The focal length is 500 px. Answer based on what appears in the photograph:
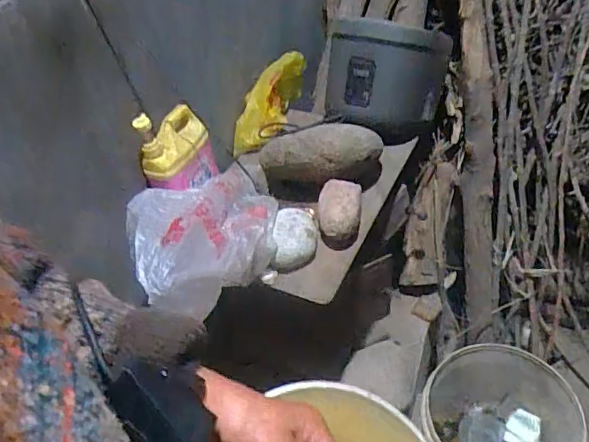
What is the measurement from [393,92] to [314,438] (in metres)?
1.031

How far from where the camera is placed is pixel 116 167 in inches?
38.60

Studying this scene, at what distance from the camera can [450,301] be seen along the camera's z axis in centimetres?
138.6

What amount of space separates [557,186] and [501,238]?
214mm

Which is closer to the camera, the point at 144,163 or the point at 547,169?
the point at 144,163

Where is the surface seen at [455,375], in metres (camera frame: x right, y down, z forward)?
(0.369, 0.352, 1.126)

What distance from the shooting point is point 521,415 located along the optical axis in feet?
3.575

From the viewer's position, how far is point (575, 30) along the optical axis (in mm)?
1185

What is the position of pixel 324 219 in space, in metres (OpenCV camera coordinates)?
(0.059, -0.003, 0.955)

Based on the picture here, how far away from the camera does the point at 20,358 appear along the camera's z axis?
189mm

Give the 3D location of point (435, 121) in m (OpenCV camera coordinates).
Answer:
(0.360, -0.254, 1.253)

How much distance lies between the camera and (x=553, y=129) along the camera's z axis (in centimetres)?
129.4

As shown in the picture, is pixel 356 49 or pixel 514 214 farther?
pixel 514 214

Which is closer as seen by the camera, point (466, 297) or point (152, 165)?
point (152, 165)

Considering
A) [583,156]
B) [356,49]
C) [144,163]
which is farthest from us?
[583,156]

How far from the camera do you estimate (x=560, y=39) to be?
1.206 metres

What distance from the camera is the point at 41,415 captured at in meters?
0.177

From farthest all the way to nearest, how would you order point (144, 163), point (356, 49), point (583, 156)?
1. point (583, 156)
2. point (356, 49)
3. point (144, 163)

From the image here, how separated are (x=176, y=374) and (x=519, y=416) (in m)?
0.995

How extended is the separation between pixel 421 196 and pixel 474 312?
364 mm

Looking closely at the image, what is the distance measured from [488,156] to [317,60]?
0.514m

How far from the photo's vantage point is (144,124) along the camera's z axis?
3.101ft
